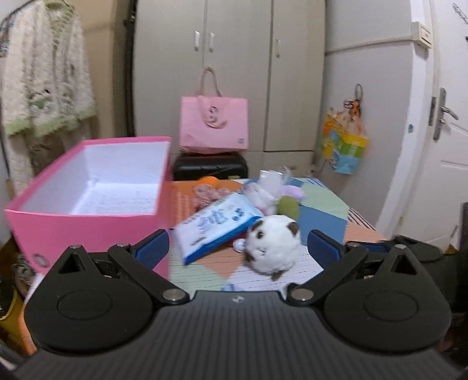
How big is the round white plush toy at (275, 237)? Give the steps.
True size ≈ 7.5 cm
Edges: (258, 272), (286, 216)
Size in pixels = √((286 − 258)² + (272 − 216)²) = 63 px
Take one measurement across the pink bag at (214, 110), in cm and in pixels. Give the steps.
True size ≈ 31.8 cm
Edges: (180, 110), (247, 111)
Size in pixels = √((247 − 180)² + (111 − 110)²) = 67 px
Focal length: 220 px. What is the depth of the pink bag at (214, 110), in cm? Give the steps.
Distance = focal length × true size / size in pixels = 220 × 31.8 / 67 = 104.4 cm
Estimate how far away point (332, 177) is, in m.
1.158
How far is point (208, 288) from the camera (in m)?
0.239
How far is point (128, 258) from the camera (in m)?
0.081
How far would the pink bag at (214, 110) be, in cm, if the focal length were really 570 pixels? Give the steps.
Distance = focal length × true size / size in pixels = 570 × 31.8 / 67 = 270.5 cm
